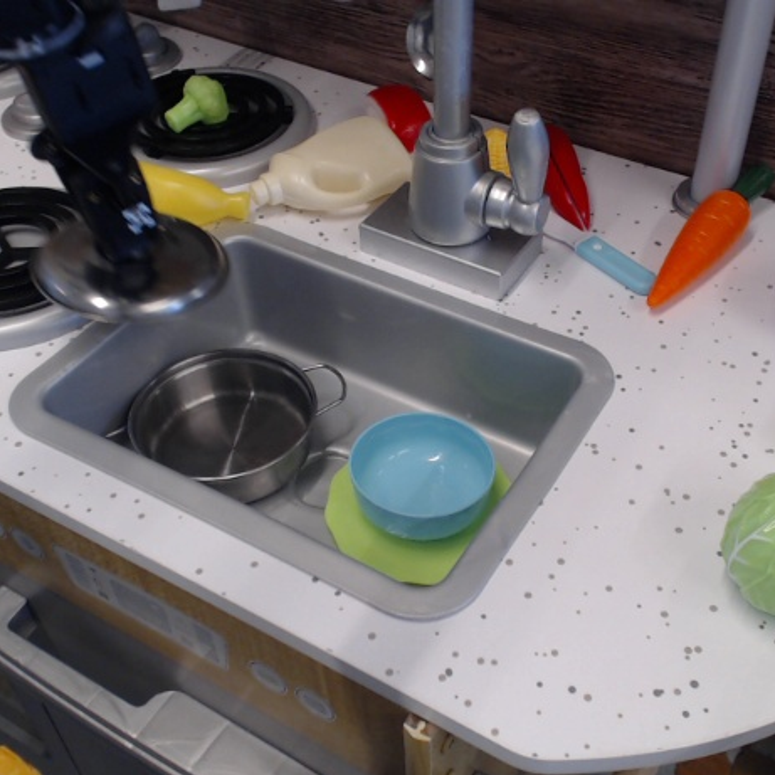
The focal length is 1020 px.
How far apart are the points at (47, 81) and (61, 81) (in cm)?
0.5
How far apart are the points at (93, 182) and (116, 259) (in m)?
0.045
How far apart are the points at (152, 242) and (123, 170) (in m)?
0.070
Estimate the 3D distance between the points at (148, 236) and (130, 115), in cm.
5.9
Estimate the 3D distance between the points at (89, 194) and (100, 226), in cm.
1.7
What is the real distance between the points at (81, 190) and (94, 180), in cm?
0.7
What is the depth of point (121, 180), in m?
0.415
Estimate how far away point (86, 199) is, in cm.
43.4
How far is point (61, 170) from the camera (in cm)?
46.2
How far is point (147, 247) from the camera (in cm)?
47.6
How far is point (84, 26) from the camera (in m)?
0.403
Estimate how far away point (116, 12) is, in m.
0.411
